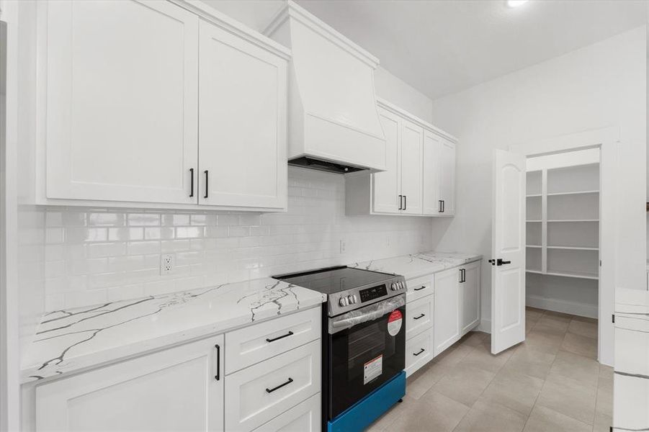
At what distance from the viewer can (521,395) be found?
2.27 meters

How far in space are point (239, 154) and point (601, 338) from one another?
3672 millimetres

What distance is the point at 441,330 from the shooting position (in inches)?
110

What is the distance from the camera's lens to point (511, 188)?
3.06m

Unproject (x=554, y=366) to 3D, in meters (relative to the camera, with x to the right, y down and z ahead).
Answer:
(2.16, 1.41, 2.69)

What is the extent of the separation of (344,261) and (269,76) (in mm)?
1722

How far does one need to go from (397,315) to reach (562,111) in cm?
291

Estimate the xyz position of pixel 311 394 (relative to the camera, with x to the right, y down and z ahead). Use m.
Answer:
(-0.07, 1.00, 1.61)

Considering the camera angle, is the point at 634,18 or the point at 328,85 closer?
the point at 328,85

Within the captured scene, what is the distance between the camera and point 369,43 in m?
2.83

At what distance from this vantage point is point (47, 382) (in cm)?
91

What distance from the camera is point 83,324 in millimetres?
1188

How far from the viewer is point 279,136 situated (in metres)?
1.80

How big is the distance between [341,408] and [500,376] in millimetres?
1706

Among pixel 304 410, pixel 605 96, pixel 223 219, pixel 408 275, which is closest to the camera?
pixel 304 410

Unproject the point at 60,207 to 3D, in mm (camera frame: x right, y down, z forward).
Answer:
(-1255, -43, 1362)

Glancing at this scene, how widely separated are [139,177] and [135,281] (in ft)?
2.04

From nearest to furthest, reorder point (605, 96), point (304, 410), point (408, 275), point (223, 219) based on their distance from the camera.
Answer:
point (304, 410) → point (223, 219) → point (408, 275) → point (605, 96)

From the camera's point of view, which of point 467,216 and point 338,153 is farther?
point 467,216

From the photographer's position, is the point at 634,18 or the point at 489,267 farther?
the point at 489,267

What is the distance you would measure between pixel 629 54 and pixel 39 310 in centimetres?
474

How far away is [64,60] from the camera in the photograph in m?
1.12

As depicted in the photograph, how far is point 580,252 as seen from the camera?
13.8 feet
